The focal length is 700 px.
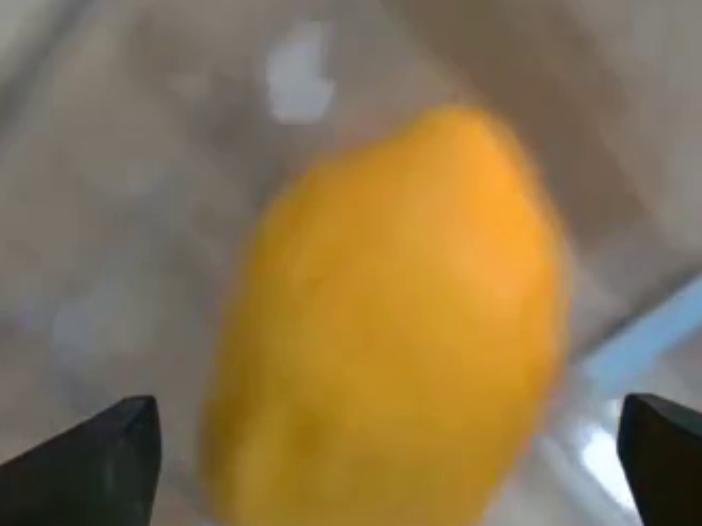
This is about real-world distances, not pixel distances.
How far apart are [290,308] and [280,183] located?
50mm

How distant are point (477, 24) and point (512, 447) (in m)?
0.07

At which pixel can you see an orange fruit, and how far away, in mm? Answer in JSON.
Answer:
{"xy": [385, 338], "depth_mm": 95}

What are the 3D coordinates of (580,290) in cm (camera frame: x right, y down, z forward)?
(4.8, 0.6, 14.8)

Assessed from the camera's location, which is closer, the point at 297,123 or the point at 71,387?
the point at 297,123

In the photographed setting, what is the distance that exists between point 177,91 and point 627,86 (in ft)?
0.28

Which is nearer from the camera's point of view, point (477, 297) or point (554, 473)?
point (477, 297)

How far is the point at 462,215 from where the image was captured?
9.6 cm

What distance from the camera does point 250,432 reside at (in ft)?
0.33

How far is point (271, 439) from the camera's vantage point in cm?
9.8

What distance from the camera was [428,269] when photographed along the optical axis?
94 mm

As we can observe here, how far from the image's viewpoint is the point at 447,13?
0.425 ft

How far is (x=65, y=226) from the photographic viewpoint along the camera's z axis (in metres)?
0.15

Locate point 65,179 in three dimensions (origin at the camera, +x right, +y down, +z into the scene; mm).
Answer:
(-58, -17, 143)

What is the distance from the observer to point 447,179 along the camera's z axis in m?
0.10

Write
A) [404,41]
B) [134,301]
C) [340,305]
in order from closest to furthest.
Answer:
[340,305], [404,41], [134,301]

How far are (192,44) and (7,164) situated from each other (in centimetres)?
4.6

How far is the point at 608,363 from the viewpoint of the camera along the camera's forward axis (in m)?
0.15
